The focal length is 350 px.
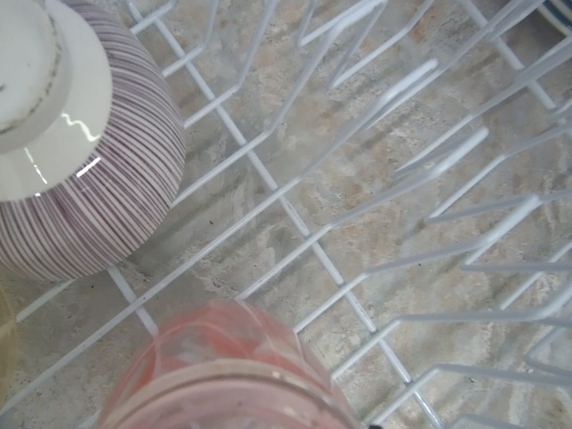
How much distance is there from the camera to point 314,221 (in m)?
0.20

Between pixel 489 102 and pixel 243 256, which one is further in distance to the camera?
pixel 489 102

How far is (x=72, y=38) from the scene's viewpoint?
109mm

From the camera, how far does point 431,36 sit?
237 millimetres

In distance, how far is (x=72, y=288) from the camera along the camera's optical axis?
6.17 inches

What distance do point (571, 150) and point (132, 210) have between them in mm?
252

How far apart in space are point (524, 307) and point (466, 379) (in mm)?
51

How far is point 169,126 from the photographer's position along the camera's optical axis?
135mm

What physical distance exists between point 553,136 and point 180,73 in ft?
0.72

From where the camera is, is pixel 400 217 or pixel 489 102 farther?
pixel 489 102

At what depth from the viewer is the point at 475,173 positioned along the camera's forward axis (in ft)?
0.74

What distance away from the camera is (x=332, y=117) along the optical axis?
0.693ft

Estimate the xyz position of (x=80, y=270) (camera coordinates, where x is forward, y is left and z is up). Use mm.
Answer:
(126, 82, -21)

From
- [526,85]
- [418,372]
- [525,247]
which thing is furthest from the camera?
[526,85]

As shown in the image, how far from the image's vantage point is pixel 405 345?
194 mm

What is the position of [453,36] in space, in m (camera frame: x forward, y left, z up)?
(0.241, -0.095, 0.097)

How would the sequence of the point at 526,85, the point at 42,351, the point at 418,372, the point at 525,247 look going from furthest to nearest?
1. the point at 526,85
2. the point at 525,247
3. the point at 418,372
4. the point at 42,351

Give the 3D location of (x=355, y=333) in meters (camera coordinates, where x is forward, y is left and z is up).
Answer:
(0.189, -0.034, -0.059)

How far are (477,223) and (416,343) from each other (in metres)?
0.07

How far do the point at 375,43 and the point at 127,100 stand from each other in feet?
0.53

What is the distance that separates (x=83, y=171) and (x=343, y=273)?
5.36 inches

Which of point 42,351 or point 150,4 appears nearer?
point 42,351

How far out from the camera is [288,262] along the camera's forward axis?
0.608 ft
